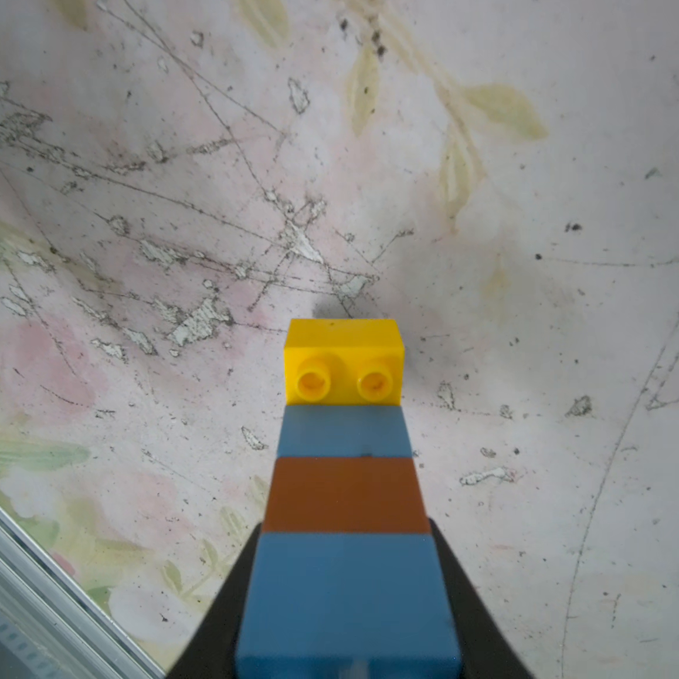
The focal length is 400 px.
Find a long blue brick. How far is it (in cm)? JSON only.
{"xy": [345, 597], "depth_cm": 6.5}
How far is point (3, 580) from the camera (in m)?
0.30
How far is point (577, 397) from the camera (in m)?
0.15
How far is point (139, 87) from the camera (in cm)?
15.2
